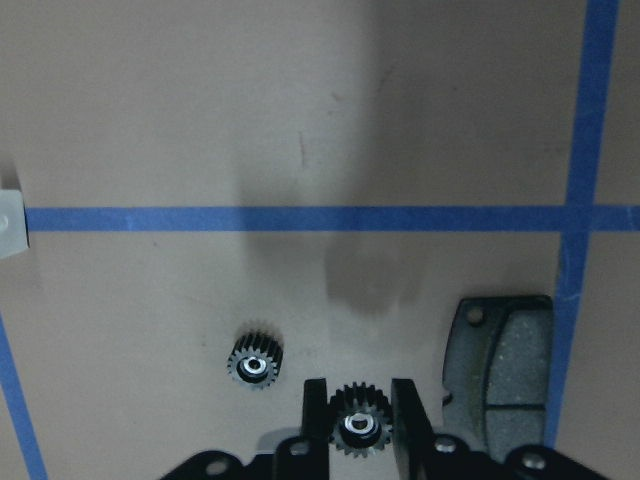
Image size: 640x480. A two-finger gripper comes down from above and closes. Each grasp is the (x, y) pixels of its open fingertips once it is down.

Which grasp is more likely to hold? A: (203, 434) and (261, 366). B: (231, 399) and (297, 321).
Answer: B

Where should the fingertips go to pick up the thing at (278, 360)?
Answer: [[207, 340], [305, 374]]

